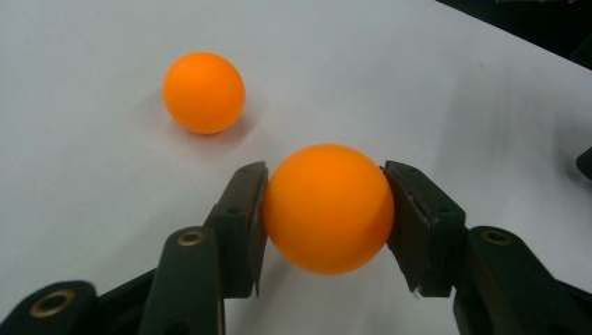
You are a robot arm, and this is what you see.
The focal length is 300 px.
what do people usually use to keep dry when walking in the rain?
an umbrella or raincoat
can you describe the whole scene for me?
two dark gripper fingers reach in from the bottom and have a bright orange ball between them. a second orange ball sits on the whitish surface up and to the left. there are some dark things partly in view along the right edge, but it's hard to say what they are.
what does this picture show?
a black gripper is holding an orange ball above a pale surface, with another orange ball nearby.
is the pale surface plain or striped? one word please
plain
Along the optical axis, what's the offset from the orange ball at pixel (328, 207) to the surface at (288, 270)? Use metres.
0.063 metres.
